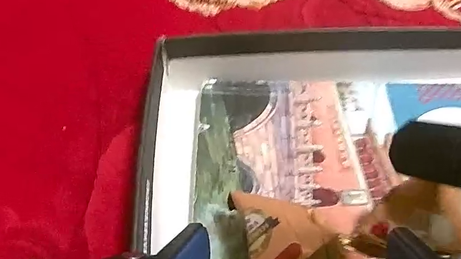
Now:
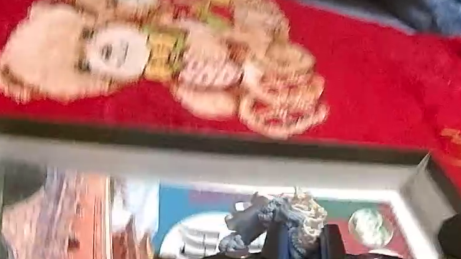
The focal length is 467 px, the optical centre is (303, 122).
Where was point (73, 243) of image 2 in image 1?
[318, 156]
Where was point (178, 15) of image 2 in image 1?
out of view
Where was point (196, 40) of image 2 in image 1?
out of view
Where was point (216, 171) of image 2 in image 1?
[437, 65]
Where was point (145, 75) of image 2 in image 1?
out of view
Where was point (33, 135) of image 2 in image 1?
[251, 50]
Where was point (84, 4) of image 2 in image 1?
out of view
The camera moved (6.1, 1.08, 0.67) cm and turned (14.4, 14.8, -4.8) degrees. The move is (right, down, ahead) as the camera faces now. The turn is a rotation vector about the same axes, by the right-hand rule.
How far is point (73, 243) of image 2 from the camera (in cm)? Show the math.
Same point in image 1: (318, 156)
Lens distortion: too large to triangulate
Depth ≈ 21.0 cm
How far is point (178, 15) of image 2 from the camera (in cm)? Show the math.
Same point in image 1: out of view, so can't triangulate
Depth ≈ 46.4 cm
